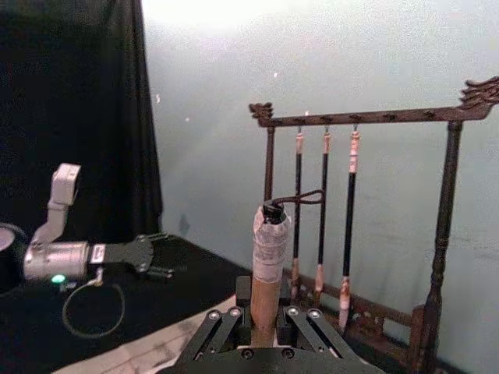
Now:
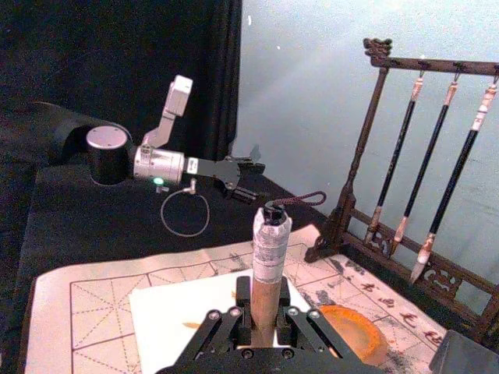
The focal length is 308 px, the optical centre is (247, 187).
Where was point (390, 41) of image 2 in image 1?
[270, 104]
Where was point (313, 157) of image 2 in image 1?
[236, 217]
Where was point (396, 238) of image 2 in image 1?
[317, 288]
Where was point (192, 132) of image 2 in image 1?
[116, 212]
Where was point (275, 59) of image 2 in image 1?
[186, 131]
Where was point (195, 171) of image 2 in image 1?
[101, 259]
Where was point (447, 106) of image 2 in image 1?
[326, 154]
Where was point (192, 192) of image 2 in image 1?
[99, 283]
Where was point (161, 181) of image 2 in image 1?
[61, 279]
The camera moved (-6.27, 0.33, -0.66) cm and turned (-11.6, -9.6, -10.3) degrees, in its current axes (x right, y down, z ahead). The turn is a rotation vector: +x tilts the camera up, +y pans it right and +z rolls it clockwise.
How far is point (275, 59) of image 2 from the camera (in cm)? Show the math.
Same point in image 1: (186, 131)
Lens distortion: small
Corrected for the turn = (186, 131) rotated by (11.6, 9.6, 10.3) degrees = (253, 59)
Disparity in x = 253 - 275 = -22 px
Pixels from centre = 253 - 247 = 6 px
Depth = (focal length × move right - pixels from centre × move ahead) / disparity = (308 × (-6.27) - 6 × (-0.66)) / (-22) = (-1931.16 - (-3.96)) / (-22) = -1927.2 / (-22) = 87.6 cm
